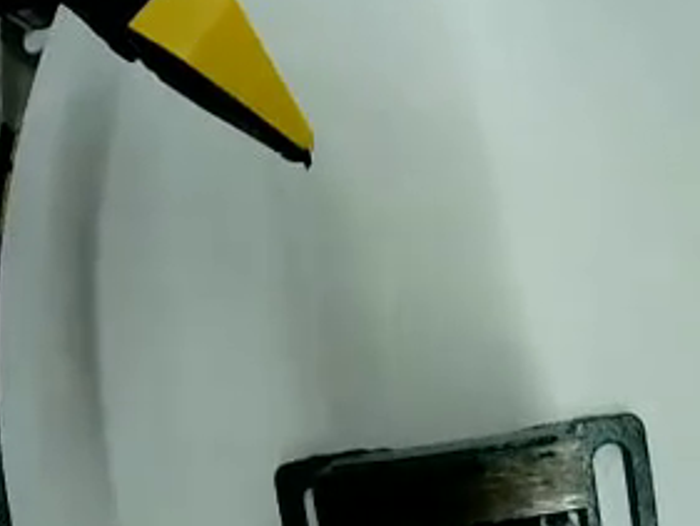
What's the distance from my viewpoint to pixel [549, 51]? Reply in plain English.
Somewhere near 21.0 cm.
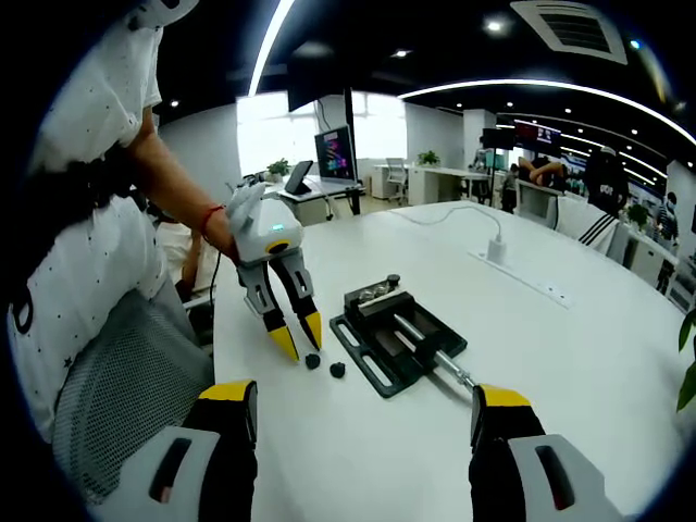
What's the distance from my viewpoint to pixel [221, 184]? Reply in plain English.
Somewhere near 345.8 cm.
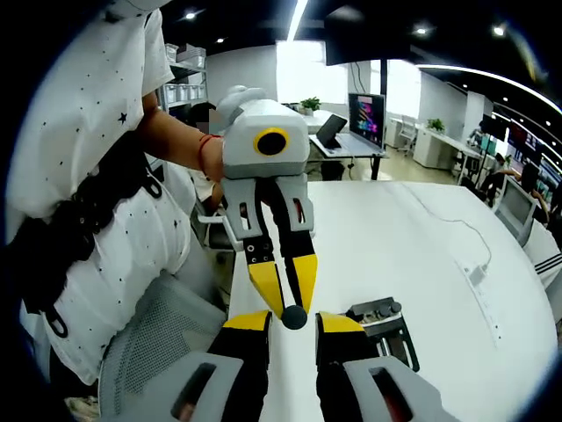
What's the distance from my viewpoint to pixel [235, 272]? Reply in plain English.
Somewhere near 37.7 cm.
